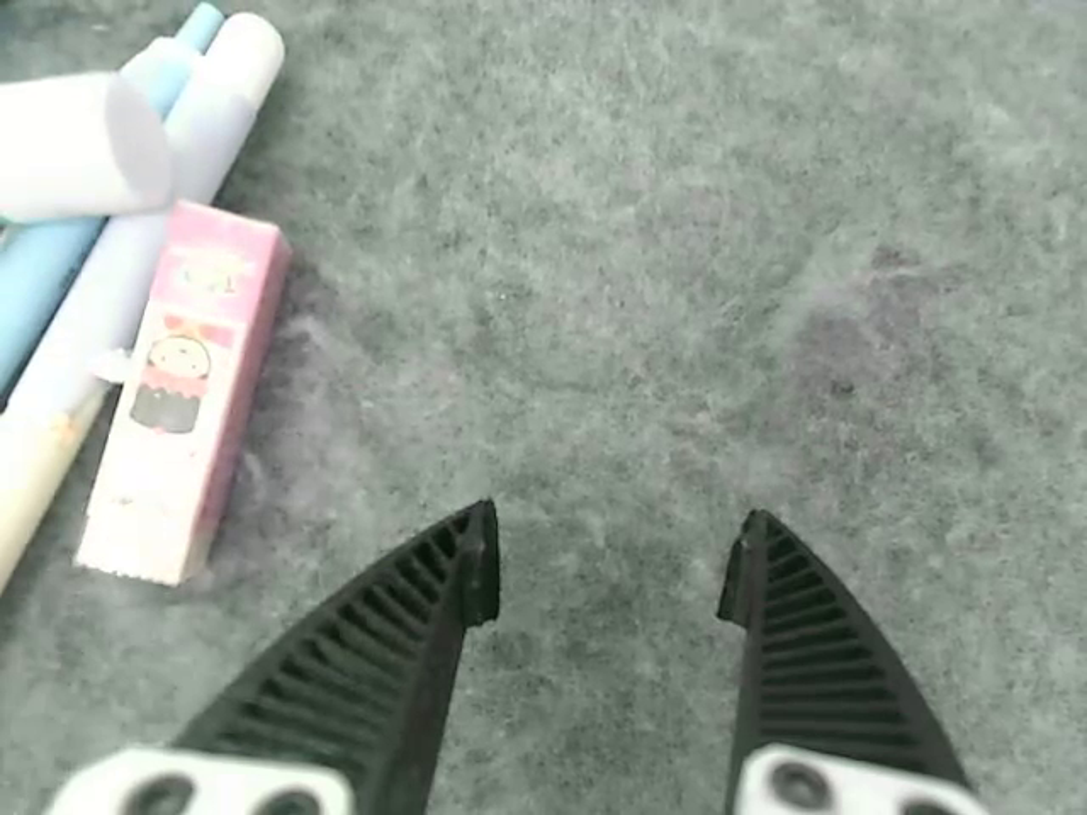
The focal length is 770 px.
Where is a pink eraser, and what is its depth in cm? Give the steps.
Location: (163, 479)
Edges: (136, 575), (239, 218)
Apparent size = √((239 − 136)² + (575 − 218)²) = 372 px
Actual size ≈ 5.7 cm
Depth = focal length × actual size / apparent size = 770 × 5.7 / 372 = 11.8 cm
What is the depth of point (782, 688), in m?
0.095
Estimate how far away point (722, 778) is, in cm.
13.7
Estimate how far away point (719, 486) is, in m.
0.144
